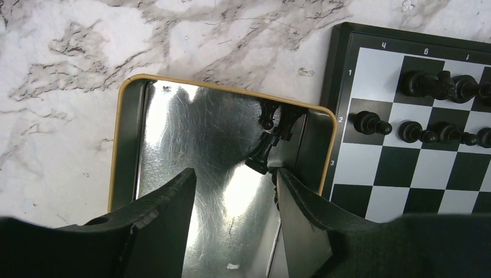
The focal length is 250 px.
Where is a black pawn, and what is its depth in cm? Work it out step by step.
Position in the image: (369, 124)
Edges: (355, 120), (391, 128)
Size in the image = √((391 - 355)² + (128 - 120)²) = 37 px
Actual size ≈ 2.4 cm
Depth = focal length · actual size / size in the image = 250 · 2.4 / 37 = 16.2 cm
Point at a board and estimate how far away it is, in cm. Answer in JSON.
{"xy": [392, 178], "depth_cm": 19.0}
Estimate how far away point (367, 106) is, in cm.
17.3
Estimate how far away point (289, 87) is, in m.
0.18
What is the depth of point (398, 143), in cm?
18.3
